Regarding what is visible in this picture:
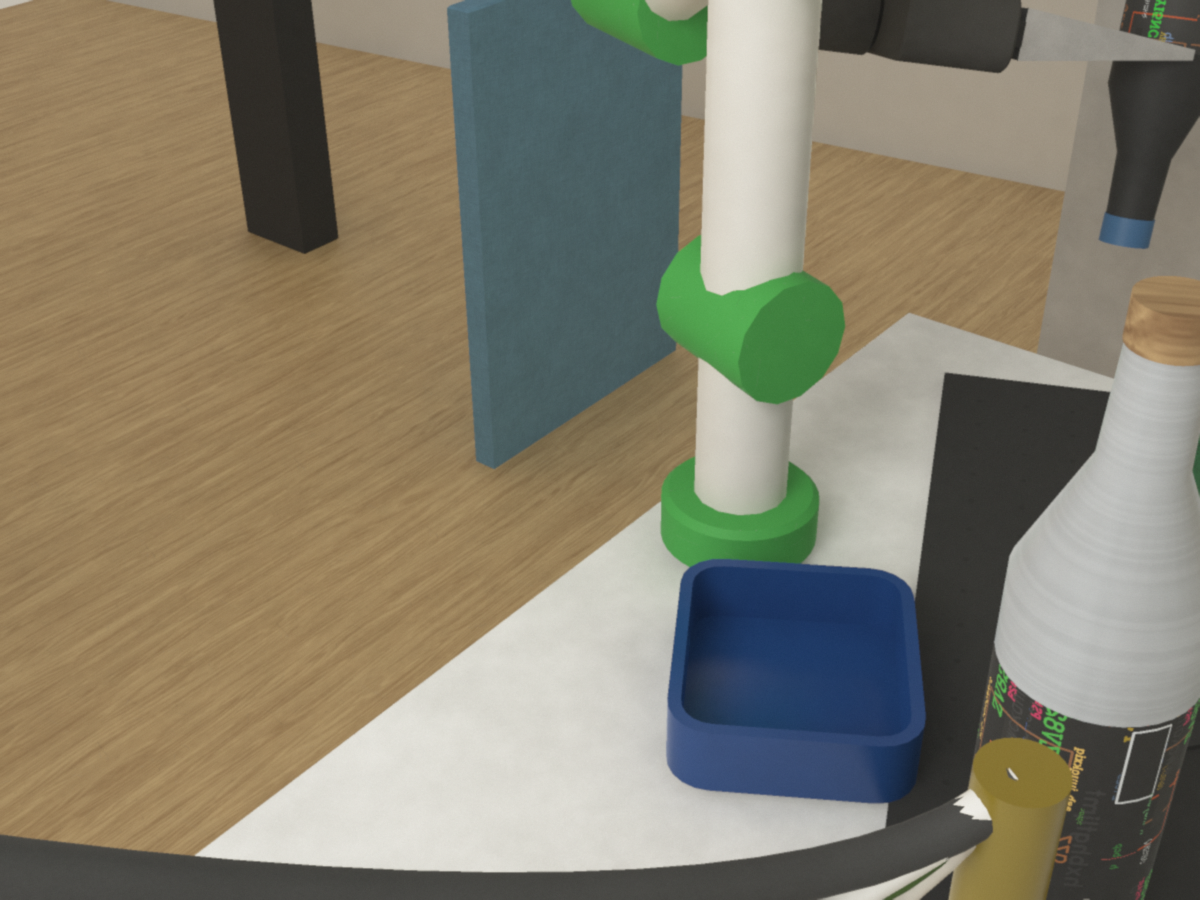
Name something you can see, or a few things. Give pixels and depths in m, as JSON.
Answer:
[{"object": "tray", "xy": [795, 679], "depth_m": 0.766}]

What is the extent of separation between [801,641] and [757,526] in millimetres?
73

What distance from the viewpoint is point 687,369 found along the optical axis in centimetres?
288.6

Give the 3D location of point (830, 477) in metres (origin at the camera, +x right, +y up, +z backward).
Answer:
(0.144, -0.017, -0.931)

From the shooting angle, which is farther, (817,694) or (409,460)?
(409,460)

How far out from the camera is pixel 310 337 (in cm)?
300.7

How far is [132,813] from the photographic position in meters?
1.934

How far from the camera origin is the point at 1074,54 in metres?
0.823

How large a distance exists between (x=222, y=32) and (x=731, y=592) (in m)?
2.698

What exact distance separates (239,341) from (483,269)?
2.687 ft

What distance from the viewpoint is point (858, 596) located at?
0.792 meters

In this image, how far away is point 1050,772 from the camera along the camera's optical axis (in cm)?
40.5

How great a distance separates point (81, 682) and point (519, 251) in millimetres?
951

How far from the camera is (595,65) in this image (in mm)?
2433

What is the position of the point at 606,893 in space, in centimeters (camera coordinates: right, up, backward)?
(0.2, -11.0, -36.8)

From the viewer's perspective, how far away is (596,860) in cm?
67.4

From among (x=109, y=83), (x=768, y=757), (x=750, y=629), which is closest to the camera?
(x=768, y=757)

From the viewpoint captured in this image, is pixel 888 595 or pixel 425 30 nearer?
pixel 888 595
